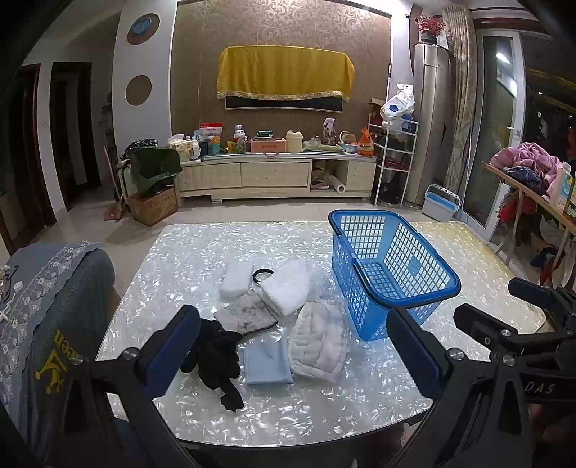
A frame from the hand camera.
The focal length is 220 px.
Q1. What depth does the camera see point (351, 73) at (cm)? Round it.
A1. 147 centimeters

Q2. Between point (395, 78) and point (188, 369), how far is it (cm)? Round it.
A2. 244 centimeters

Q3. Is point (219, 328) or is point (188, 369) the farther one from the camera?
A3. Point (219, 328)

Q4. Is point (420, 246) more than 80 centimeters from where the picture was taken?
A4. No

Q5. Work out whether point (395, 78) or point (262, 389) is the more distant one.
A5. Point (395, 78)

